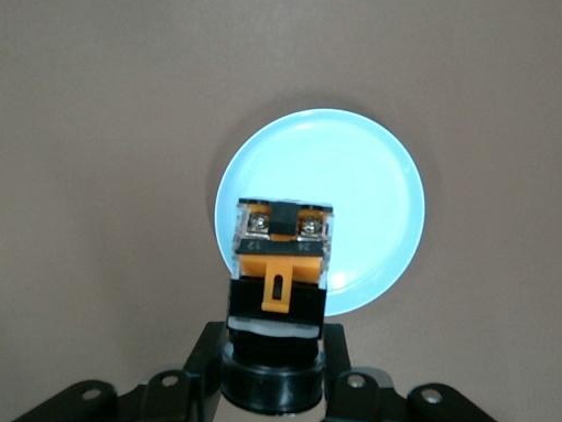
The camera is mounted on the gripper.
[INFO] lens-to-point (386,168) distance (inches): 14.8
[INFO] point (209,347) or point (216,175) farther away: point (216,175)
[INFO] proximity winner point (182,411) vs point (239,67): point (182,411)
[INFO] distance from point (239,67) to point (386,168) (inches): 6.0
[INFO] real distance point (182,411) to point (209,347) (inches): 1.5
